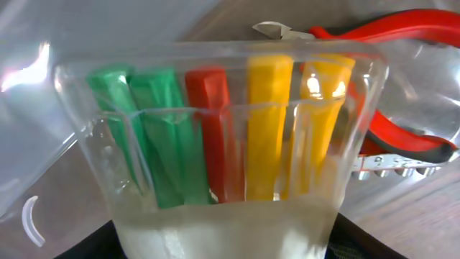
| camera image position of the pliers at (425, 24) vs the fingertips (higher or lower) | higher |
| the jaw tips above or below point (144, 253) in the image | above |
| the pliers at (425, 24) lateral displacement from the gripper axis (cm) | right 9.2 |
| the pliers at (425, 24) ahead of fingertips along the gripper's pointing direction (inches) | 1.9 |
